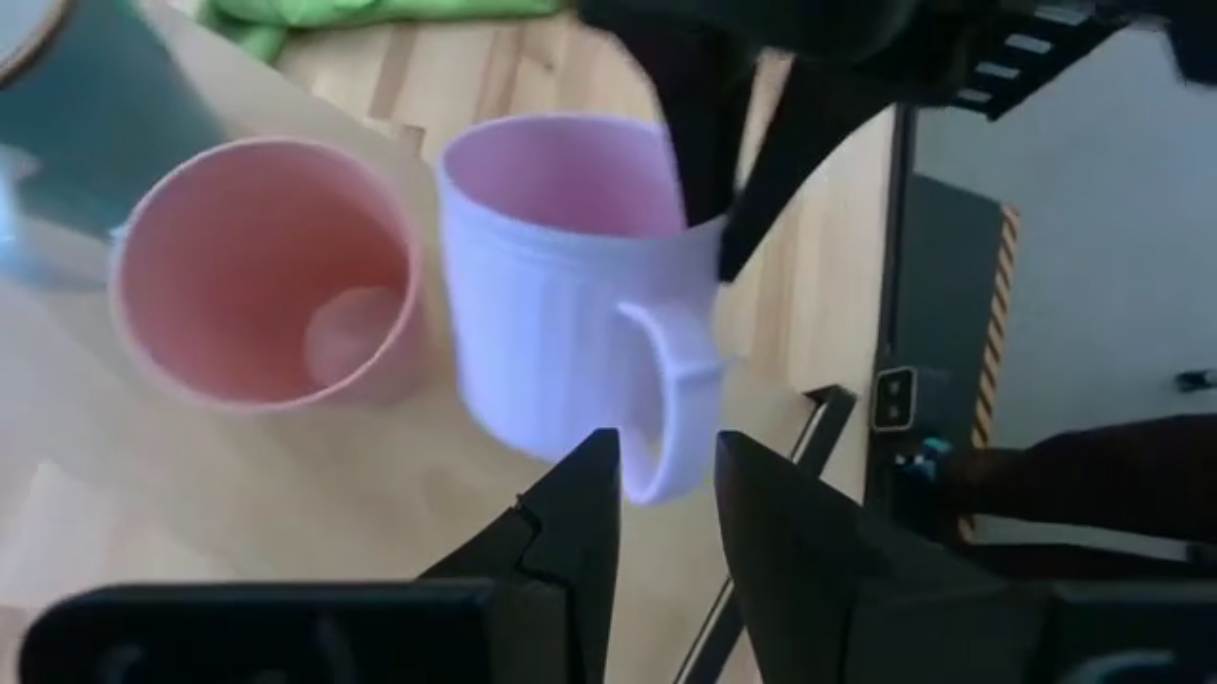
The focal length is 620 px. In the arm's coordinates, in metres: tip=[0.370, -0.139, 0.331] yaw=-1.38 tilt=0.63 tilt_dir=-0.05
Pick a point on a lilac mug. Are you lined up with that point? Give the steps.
Lilac mug: pixel (552, 285)
Where the gripper would land if lowered vertically: (570, 492)
Offset right in the picture ~ -0.019 m
Offset up in the picture ~ 0.044 m
Picture right, in the arm's axes = (cos(yaw), sin(yaw)) = (cos(-1.38), sin(-1.38)) = (0.190, -0.982)
Picture up, in the arm's axes = (-sin(yaw), cos(yaw)) = (0.982, 0.190)
Move = offset right * picture right + offset up * picture up = -0.019 * (0.190, -0.982) + 0.044 * (0.982, 0.190) = (0.040, 0.027) m
Goal = tip + move = (0.370, -0.139) + (0.040, 0.027) = (0.410, -0.112) m
Distance to move = sqrt(0.040**2 + 0.027**2) = 0.048 m
Lined up (within 0.02 m)? 0.048 >= 0.02, so no
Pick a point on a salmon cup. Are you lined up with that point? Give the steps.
Salmon cup: pixel (267, 266)
Where the gripper would land if lowered vertically: (570, 492)
Offset right in the picture ~ -0.116 m
Offset up in the picture ~ 0.075 m
Picture right, in the arm's axes = (cos(yaw), sin(yaw)) = (cos(-1.38), sin(-1.38)) = (0.190, -0.982)
Picture up, in the arm's axes = (-sin(yaw), cos(yaw)) = (0.982, 0.190)
Move = offset right * picture right + offset up * picture up = -0.116 * (0.190, -0.982) + 0.075 * (0.982, 0.190) = (0.052, 0.128) m
Goal = tip + move = (0.370, -0.139) + (0.052, 0.128) = (0.422, -0.011) m
Distance to move = sqrt(0.052**2 + 0.128**2) = 0.138 m
Lined up (within 0.02 m)? 0.138 >= 0.02, so no
